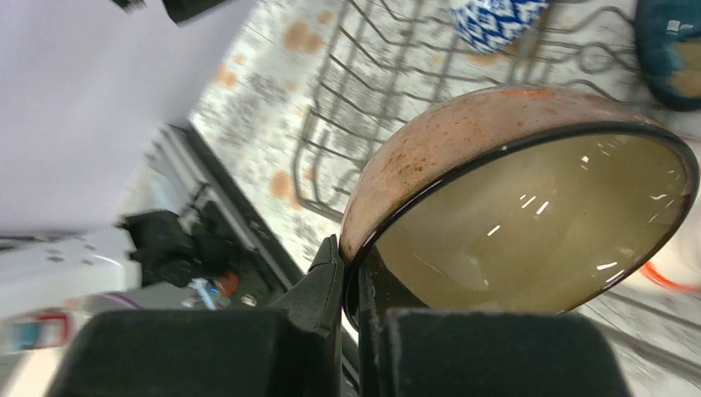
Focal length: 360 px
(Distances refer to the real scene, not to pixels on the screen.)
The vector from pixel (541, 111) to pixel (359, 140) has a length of 0.350 m.
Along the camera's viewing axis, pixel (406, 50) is 0.419 m out.
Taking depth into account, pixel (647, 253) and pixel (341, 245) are 0.127 m apart.
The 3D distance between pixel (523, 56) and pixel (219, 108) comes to 0.463 m.
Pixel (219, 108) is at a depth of 0.595 m.
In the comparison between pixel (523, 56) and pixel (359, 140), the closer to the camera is pixel (523, 56).
